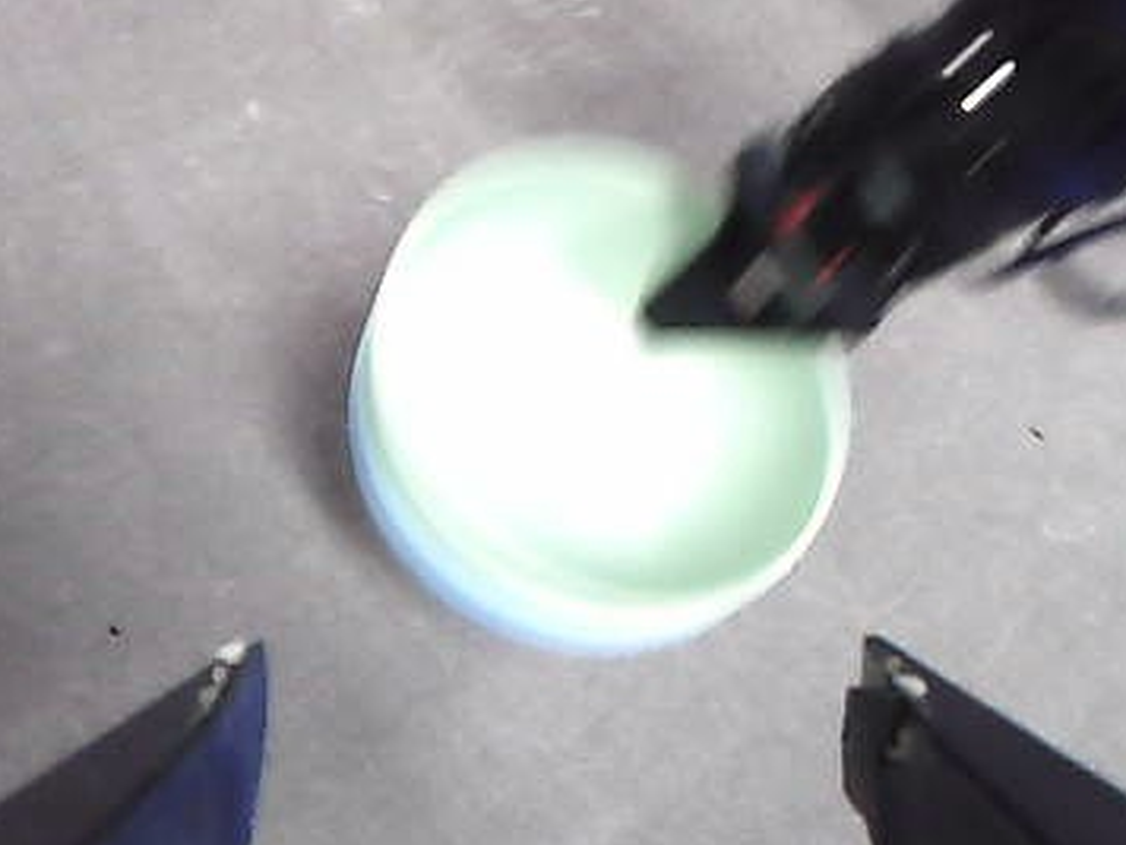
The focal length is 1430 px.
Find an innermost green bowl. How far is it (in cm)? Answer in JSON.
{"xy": [605, 460], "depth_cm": 40.8}
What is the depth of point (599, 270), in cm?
41.9
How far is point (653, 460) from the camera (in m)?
0.410
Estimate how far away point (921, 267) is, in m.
0.368
